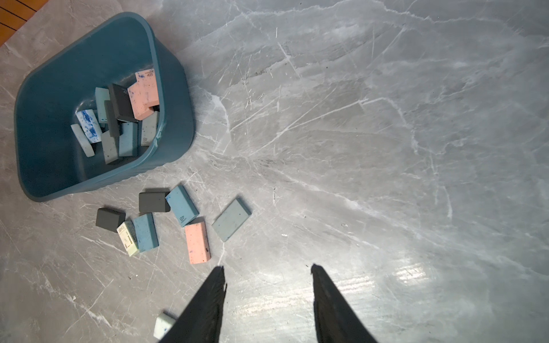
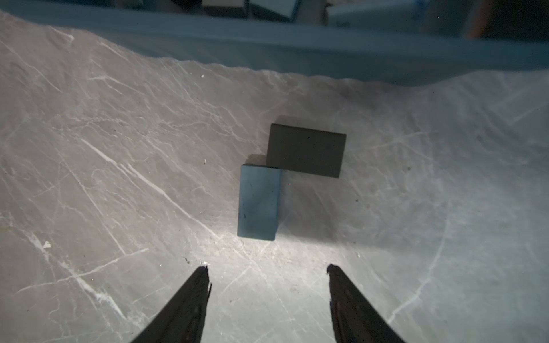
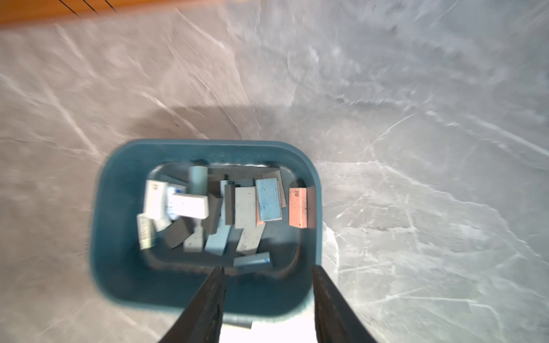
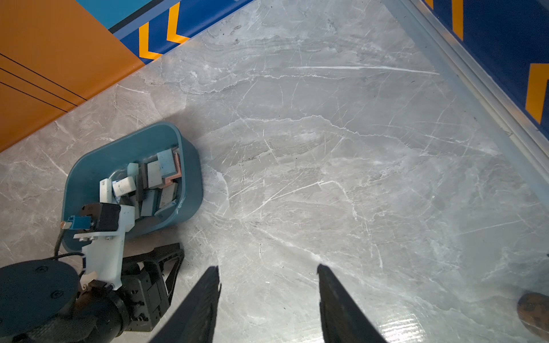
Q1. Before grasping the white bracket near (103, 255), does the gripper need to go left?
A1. Yes

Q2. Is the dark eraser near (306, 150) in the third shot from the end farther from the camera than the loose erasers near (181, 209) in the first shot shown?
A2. No

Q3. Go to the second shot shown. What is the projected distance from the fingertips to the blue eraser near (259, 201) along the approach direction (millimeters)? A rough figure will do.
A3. 36 mm

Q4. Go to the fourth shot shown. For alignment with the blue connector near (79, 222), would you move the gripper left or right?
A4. Left

